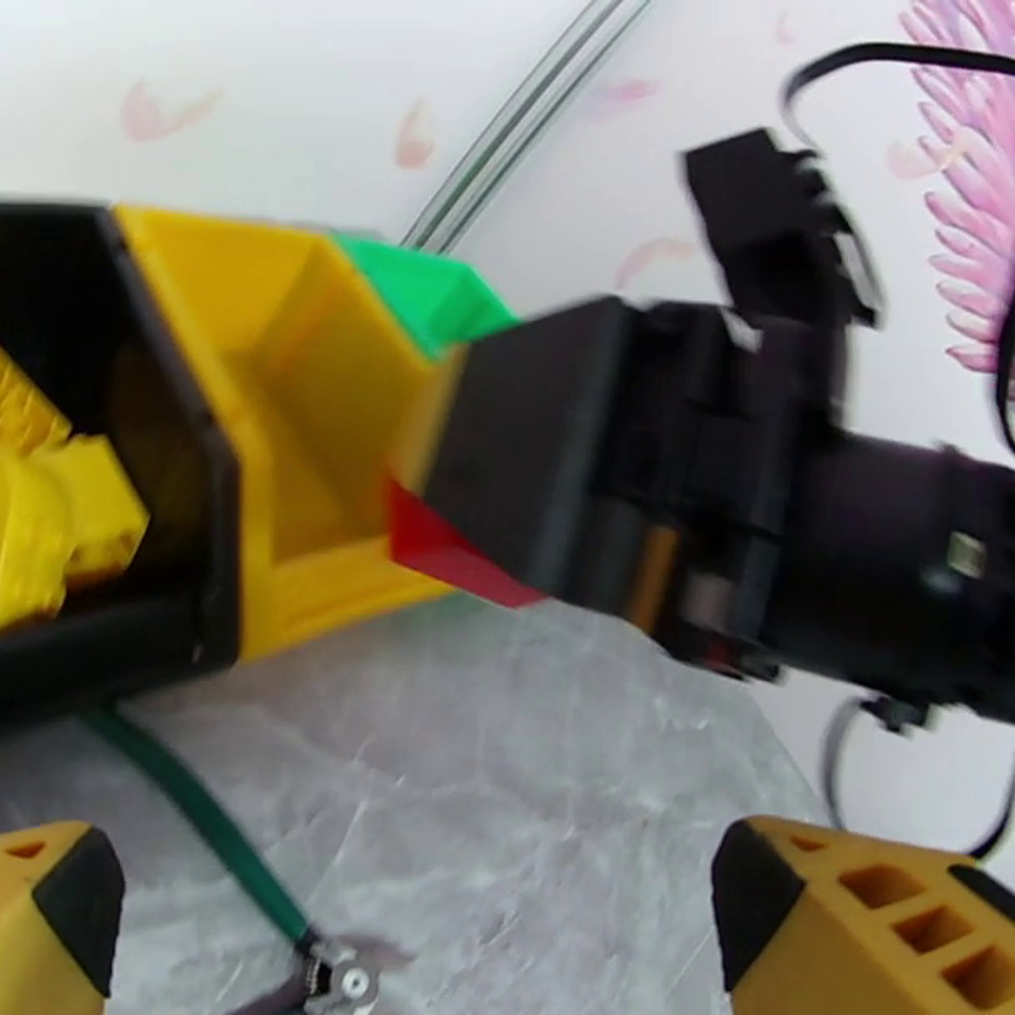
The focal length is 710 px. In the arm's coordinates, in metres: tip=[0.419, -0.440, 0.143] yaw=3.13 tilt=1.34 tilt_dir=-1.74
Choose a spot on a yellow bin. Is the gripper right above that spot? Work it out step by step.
Yellow bin: at (308, 371)
Where the gripper would land: (178, 960)
Offset right in the picture ≈ -0.003 m
Offset up in the picture ≈ 0.262 m
Picture right, in the arm's axes = (cos(yaw), sin(yaw)) = (cos(3.13), sin(3.13)) = (-1.000, 0.012)
Picture up, in the arm's axes = (-sin(yaw), cos(yaw)) = (-0.012, -1.000)
Move = offset right × picture right + offset up × picture up = -0.003 × (-1.000, 0.012) + 0.262 × (-0.012, -1.000) = (0.000, -0.262) m
Target = tip + move = (0.419, -0.440) + (0.000, -0.262) = (0.419, -0.702) m
Distance to move = √(0.000² + (-0.262)²) = 0.262 m
Lined up (within 0.02 m)? 0.262 ≥ 0.02, so no
